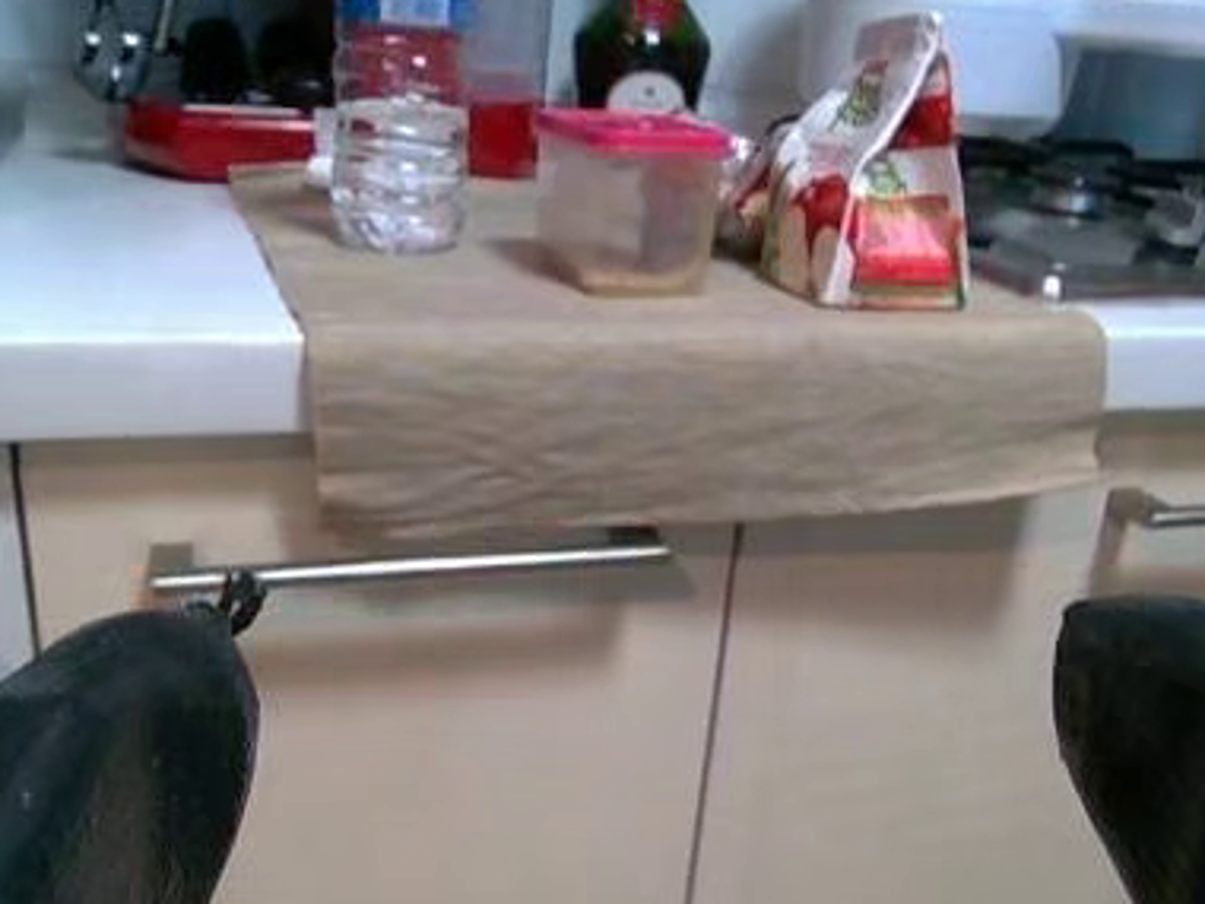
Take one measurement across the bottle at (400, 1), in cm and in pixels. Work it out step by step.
Physical span ≈ 5.7 cm
Opposite edges: (336, 0), (469, 4)
Span in pixels = √((469 - 336)² + (4 - 0)²) = 133 px
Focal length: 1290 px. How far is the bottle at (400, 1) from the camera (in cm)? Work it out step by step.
Depth = focal length · physical span / span in pixels = 1290 · 5.7 / 133 = 55.3 cm
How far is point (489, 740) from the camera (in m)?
0.546
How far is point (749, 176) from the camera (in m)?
0.598
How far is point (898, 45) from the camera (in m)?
0.527
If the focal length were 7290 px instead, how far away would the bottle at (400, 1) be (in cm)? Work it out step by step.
Depth = focal length · physical span / span in pixels = 7290 · 5.7 / 133 = 312.4 cm
